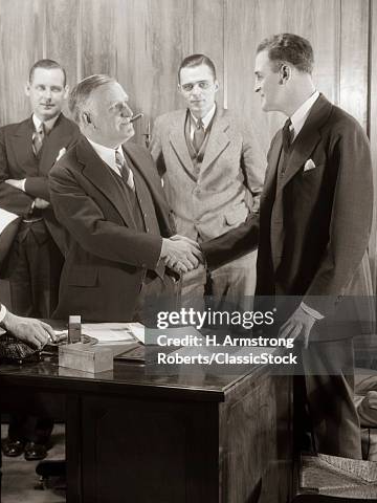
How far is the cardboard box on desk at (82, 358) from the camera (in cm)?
276.0
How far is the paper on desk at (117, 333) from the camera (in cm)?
338.6
